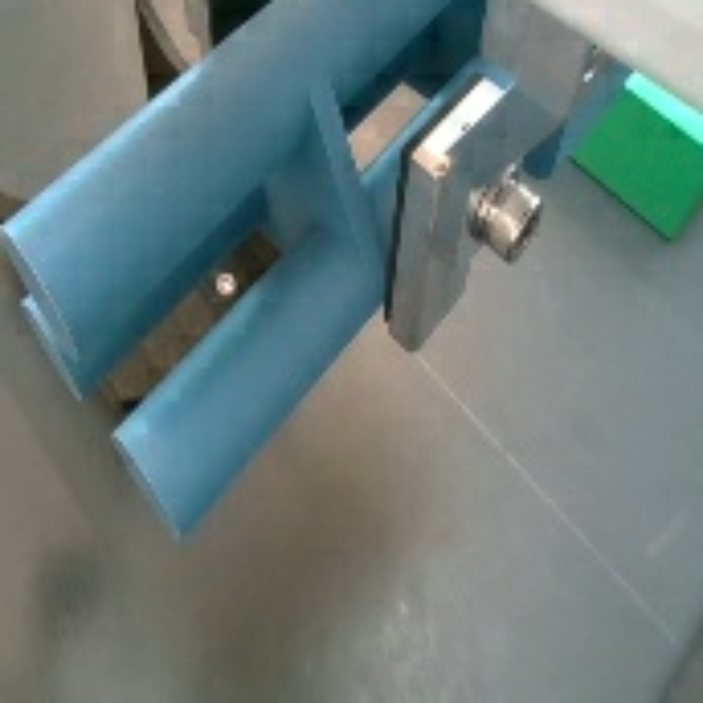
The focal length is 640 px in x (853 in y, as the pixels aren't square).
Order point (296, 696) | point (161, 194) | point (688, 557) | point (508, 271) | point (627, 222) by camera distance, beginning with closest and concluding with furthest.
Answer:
point (161, 194) < point (296, 696) < point (688, 557) < point (508, 271) < point (627, 222)

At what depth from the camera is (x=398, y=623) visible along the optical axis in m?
0.27

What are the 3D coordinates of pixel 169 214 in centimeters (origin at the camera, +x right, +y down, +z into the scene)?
(-3.1, -1.8, 10.7)

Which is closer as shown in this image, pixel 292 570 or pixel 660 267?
pixel 292 570

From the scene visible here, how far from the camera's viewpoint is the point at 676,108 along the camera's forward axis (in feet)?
1.14

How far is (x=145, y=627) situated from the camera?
253 millimetres

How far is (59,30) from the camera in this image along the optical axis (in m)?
0.40

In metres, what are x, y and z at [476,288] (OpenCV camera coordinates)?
(0.066, -0.025, 0.346)

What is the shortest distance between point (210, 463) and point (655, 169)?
0.32 metres

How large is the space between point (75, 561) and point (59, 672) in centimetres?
3.4

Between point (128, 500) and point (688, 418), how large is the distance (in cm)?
26.9

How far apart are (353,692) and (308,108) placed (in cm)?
19.0

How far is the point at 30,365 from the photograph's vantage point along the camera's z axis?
296 mm

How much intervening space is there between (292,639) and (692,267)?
0.885ft

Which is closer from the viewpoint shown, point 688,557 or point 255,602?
point 255,602

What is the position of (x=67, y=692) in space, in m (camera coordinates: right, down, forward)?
(-0.110, 0.100, 0.240)

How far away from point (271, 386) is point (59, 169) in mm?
283

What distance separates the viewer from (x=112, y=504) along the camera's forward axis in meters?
0.27

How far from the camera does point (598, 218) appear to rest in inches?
14.85

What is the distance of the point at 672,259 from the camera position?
0.37m

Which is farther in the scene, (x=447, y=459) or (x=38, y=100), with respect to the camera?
(x=38, y=100)

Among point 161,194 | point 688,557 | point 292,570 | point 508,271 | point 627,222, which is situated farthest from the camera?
point 627,222

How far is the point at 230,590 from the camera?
0.26 metres
